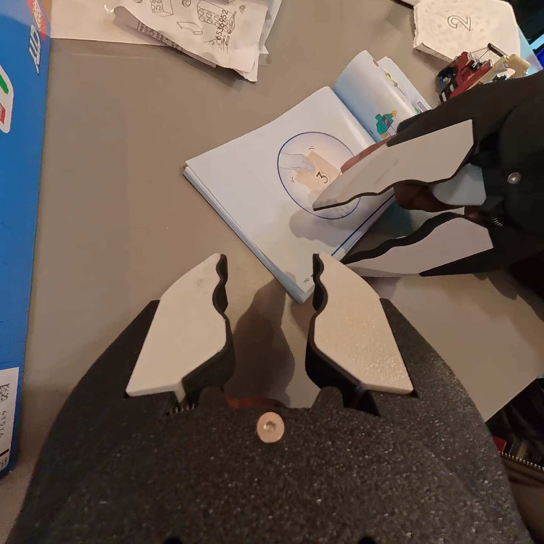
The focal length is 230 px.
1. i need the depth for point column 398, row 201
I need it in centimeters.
19.1
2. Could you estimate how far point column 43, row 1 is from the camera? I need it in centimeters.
15.3
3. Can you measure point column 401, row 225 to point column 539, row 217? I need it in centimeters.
11.1
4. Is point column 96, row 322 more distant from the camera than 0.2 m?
No.
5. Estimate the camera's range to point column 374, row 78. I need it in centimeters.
21.8
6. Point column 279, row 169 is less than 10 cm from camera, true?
No.
